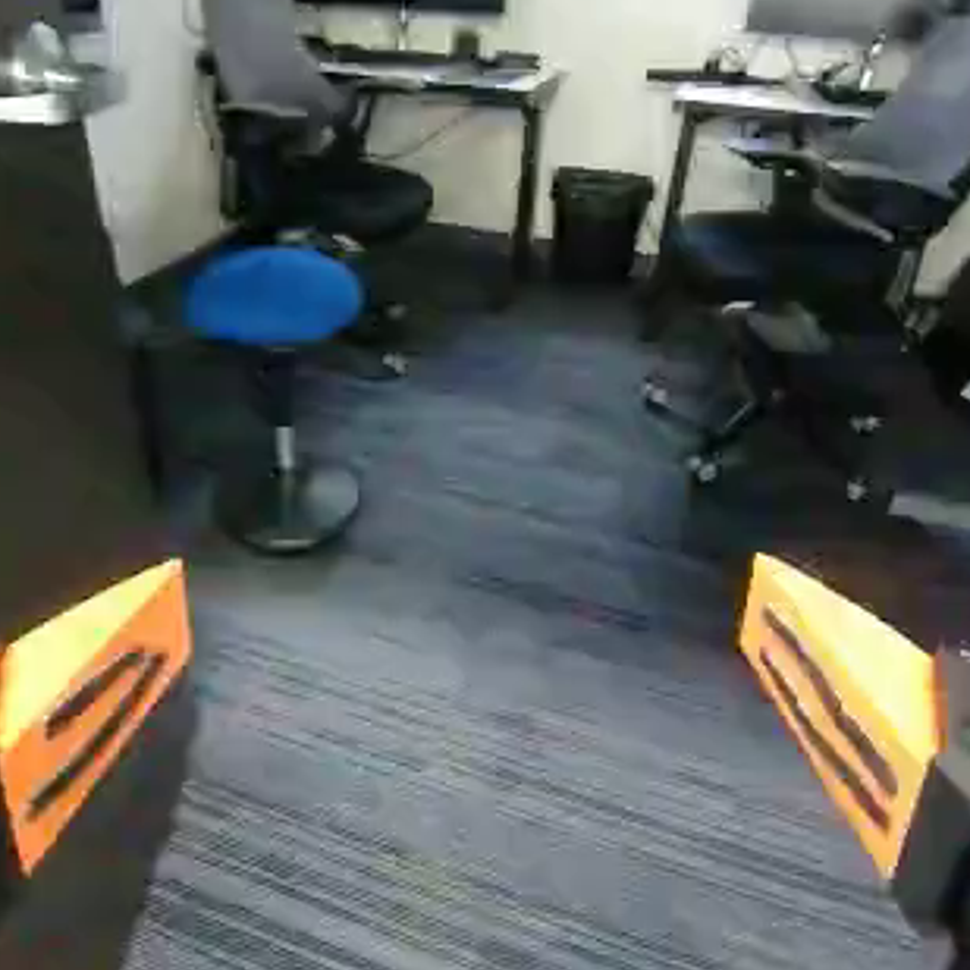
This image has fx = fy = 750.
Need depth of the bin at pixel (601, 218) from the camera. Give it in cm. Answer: 275.9 centimetres
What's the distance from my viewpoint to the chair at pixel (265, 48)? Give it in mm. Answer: 2023 millimetres
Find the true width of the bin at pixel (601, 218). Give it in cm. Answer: 31.5 centimetres
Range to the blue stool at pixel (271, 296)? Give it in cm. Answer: 134.6 centimetres
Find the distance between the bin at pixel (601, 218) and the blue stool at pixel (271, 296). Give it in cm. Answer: 173.9 centimetres
